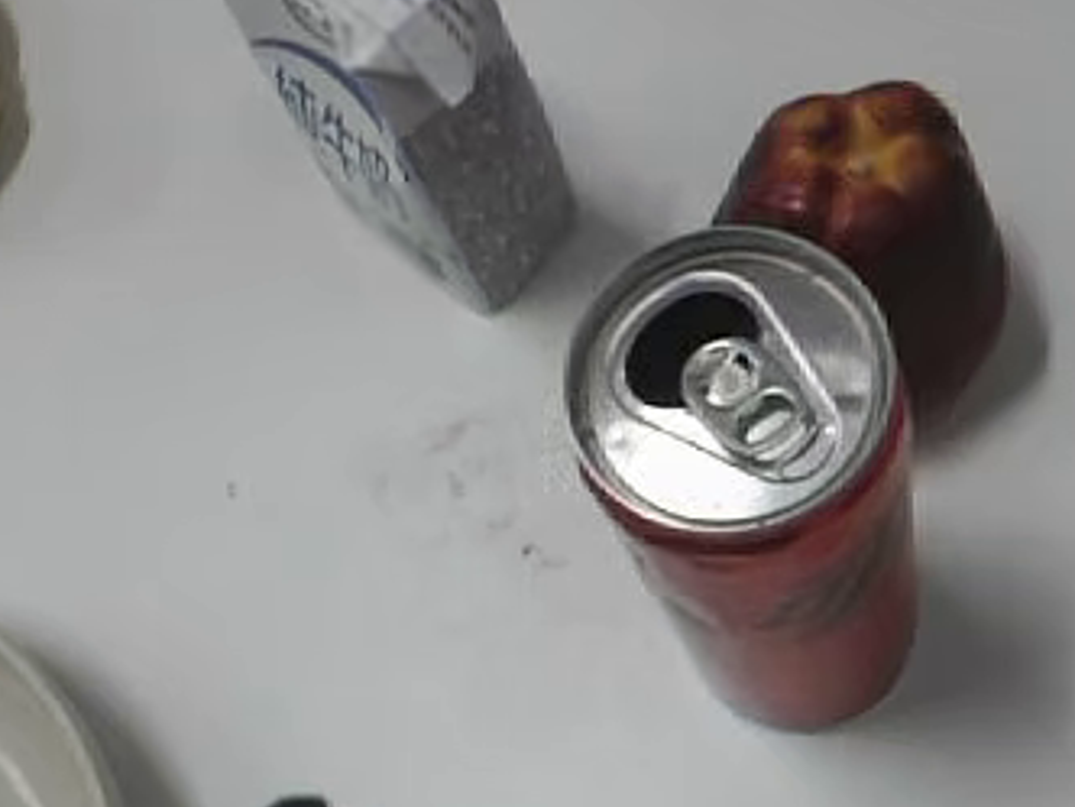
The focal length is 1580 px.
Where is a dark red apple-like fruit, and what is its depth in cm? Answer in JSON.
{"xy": [866, 176], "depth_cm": 33.2}
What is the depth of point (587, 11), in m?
0.441
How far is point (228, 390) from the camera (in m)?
0.416
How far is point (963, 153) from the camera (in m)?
0.338
